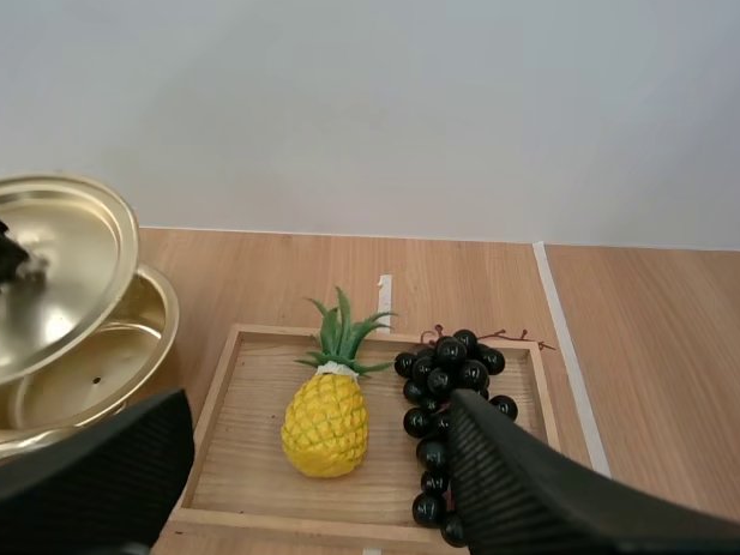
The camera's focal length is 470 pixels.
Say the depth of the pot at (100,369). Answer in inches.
I'd estimate 16 in.
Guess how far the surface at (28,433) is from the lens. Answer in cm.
The camera is 28 cm from the surface at (28,433).
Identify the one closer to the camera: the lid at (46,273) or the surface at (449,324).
The lid at (46,273) is the nearer one.
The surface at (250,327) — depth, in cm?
Depth: 40 cm.
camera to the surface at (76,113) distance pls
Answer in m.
It's about 0.43 m away.
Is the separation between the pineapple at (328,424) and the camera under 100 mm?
no
